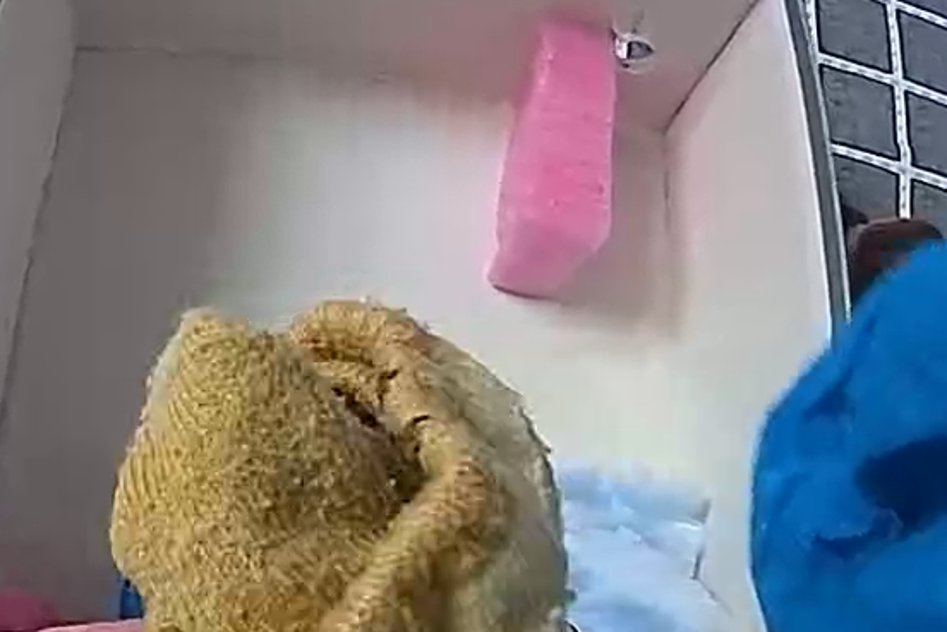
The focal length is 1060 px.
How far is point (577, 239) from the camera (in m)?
0.287
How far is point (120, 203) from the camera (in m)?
0.319
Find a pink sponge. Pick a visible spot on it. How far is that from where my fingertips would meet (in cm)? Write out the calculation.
Where the fingertips would meet: at (332, 612), depth ≈ 13.1 cm
Pink sponge: at (556, 157), depth ≈ 29.0 cm
Forward = object depth - fingertip depth = 29.0 - 13.1 = 15.9 cm
Right of the fingertips ≈ 6.3 cm
Down from the fingertips ≈ -8.5 cm
Distance = sqrt(forward^2 + right^2 + down^2) = sqrt(15.9^2 + 6.3^2 + (-8.5)^2) = 19.1 cm
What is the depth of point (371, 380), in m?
0.094
